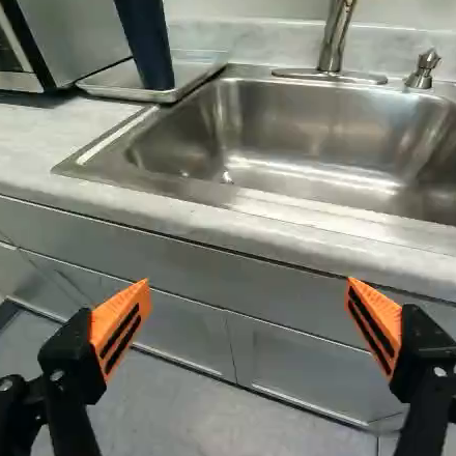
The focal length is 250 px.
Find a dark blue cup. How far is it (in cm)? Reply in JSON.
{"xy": [138, 1], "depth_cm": 41.8}
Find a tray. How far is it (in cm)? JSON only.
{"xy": [113, 87], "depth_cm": 48.7}
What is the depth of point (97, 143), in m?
0.374
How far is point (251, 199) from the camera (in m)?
0.277
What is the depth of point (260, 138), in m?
0.665
